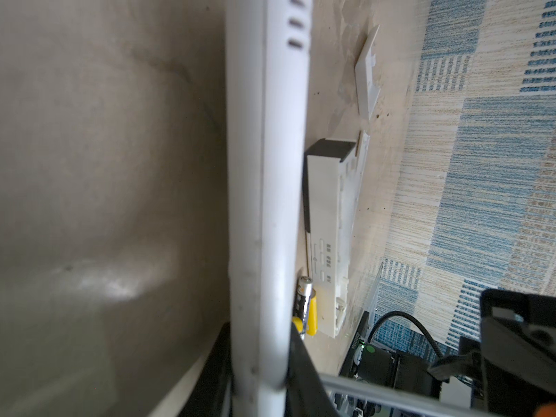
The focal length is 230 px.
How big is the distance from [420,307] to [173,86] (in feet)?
2.773

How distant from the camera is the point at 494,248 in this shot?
0.600 meters

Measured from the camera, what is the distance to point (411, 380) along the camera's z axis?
0.415 meters

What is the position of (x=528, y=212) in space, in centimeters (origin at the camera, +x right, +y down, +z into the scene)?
(53.6, 0.7, 55.4)

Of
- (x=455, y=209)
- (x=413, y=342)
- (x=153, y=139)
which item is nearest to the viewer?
(x=153, y=139)

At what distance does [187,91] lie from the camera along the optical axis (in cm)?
6.3

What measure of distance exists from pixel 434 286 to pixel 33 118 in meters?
0.830

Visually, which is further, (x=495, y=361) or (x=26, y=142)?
(x=495, y=361)

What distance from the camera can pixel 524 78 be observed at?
506 mm

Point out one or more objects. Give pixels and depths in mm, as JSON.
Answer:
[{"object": "thin white plastic lid", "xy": [367, 79], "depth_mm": 187}]

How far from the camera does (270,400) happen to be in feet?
0.237

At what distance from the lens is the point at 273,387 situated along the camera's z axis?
0.072 m

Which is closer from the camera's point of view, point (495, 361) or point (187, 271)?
point (187, 271)

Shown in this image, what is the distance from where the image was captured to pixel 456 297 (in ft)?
2.187

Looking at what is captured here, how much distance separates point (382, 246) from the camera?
631 millimetres

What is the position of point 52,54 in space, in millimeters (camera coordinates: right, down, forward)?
(-41, -27, 38)

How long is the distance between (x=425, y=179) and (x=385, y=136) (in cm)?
36.3

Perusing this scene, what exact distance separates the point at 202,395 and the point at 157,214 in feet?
0.151
